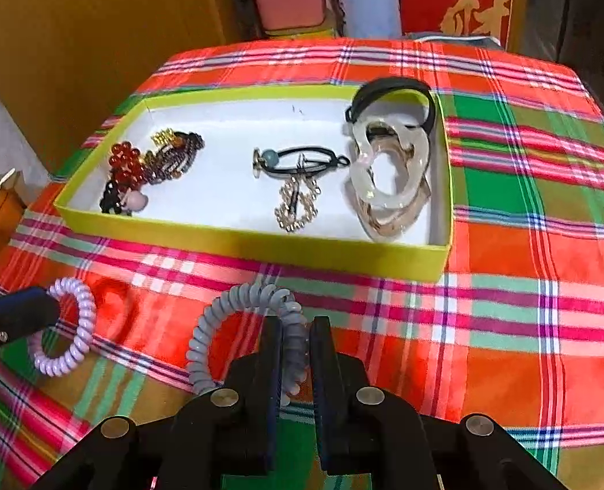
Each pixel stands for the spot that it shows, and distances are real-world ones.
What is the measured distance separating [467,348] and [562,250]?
0.099 meters

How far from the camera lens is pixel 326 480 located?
13.4 cm

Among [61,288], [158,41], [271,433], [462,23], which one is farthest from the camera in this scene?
[462,23]

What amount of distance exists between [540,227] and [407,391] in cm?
14.1

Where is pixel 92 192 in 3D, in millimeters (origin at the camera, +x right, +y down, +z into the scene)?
(-181, -45, 267)

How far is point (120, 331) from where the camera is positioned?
7.66 inches

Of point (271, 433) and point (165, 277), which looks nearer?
point (271, 433)

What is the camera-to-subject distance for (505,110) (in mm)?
274

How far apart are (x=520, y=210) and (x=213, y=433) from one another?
226mm

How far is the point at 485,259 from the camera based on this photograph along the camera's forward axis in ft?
0.624

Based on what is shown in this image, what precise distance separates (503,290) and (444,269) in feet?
0.123

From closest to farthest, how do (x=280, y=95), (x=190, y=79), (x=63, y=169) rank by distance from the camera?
(x=280, y=95) → (x=63, y=169) → (x=190, y=79)

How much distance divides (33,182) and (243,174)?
119.4 centimetres

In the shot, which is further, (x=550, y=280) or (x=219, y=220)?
(x=219, y=220)

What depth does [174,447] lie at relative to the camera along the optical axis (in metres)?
0.062

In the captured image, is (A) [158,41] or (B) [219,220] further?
(A) [158,41]

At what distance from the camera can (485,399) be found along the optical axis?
0.145 meters

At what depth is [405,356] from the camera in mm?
165

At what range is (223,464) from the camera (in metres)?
0.065

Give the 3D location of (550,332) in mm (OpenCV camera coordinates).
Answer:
(137, 49, 156)

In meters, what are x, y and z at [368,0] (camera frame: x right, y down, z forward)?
(0.196, -0.697, 0.827)

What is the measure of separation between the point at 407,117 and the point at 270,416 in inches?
10.03

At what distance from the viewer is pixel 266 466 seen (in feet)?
0.214
